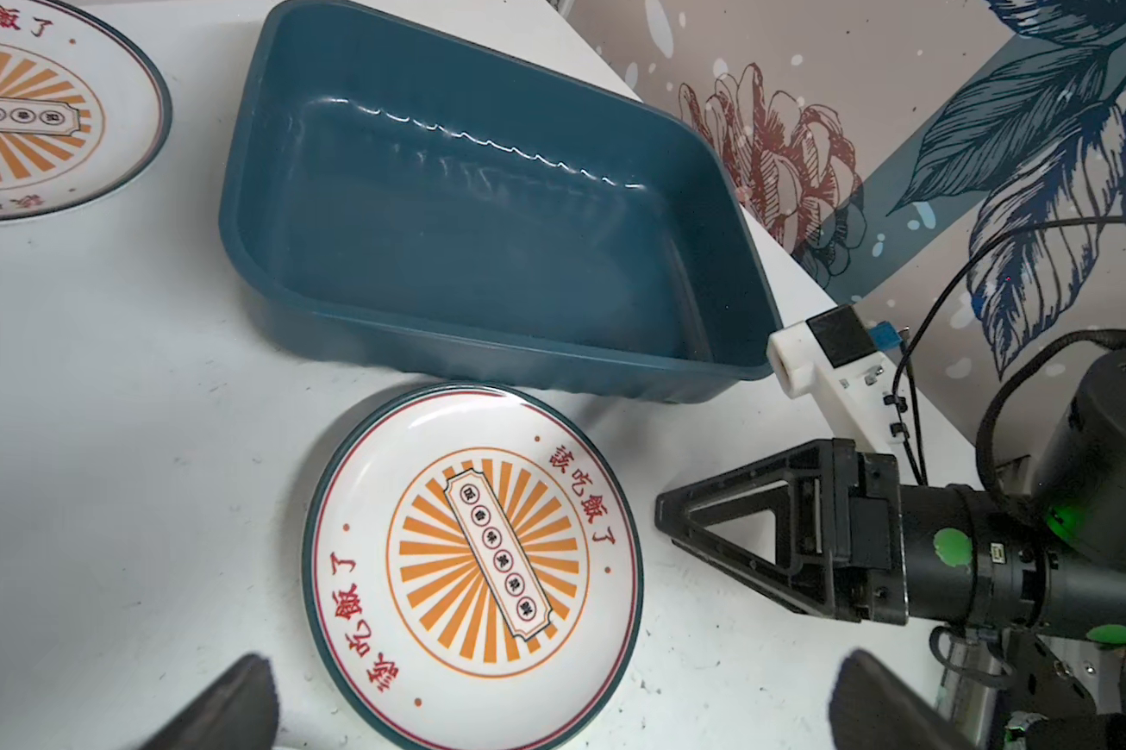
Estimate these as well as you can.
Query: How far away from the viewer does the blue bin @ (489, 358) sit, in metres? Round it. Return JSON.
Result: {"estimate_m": 0.33}
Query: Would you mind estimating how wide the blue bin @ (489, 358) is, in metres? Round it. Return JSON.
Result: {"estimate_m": 0.35}
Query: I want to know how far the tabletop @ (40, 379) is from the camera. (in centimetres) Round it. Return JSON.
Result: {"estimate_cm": 27}
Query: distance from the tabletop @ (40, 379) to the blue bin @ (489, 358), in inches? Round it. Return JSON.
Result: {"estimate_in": 8}
